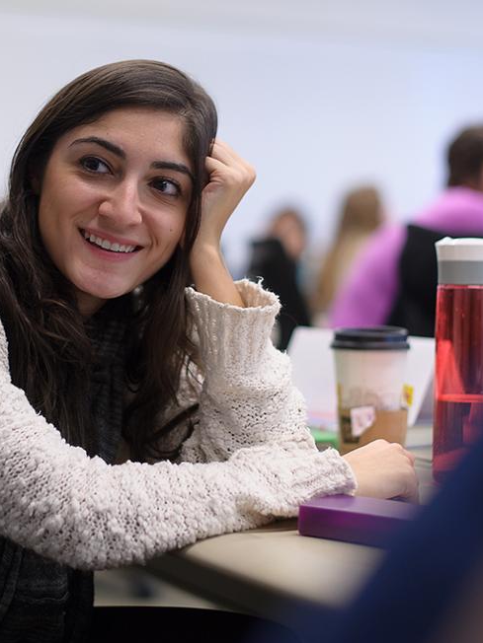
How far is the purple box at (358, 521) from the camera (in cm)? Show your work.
Edges: (299, 507), (411, 519)
Physical size: about 12.5 cm
Apparent size = sqrt((411 - 299)^2 + (519 - 507)^2) = 113 px
Focal length: about 1080 px
Depth = focal length * physical size / apparent size = 1080 * 12.5 / 113 = 119.5 cm
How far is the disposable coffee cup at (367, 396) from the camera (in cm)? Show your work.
Edges: (366, 326), (374, 441)
Physical size: about 18.2 cm
Apparent size = sqrt((374 - 366)^2 + (441 - 326)^2) = 115 px
Depth = focal length * physical size / apparent size = 1080 * 18.2 / 115 = 170.9 cm
